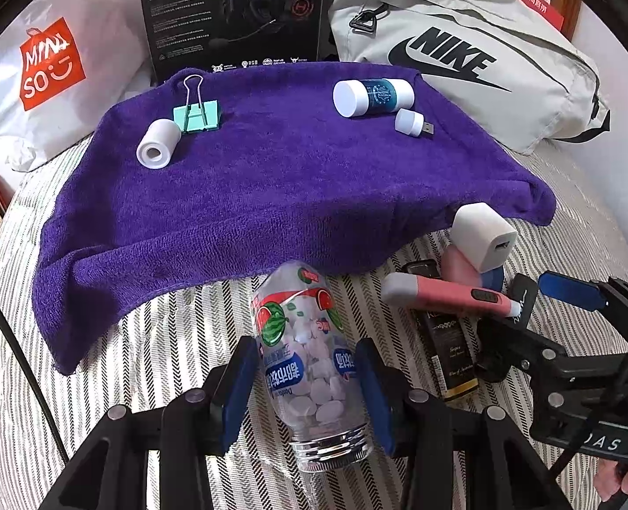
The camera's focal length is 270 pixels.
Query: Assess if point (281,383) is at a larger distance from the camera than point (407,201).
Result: No.
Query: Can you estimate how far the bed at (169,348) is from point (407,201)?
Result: Somewhere around 0.140 metres.
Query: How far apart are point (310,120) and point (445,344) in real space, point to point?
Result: About 0.202 metres.
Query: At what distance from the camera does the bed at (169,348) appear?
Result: Its depth is about 0.117 metres.
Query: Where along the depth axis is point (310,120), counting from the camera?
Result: The depth is 0.218 metres.
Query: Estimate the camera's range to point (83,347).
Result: That's 0.103 metres.
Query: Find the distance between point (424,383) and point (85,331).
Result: ~0.182 metres
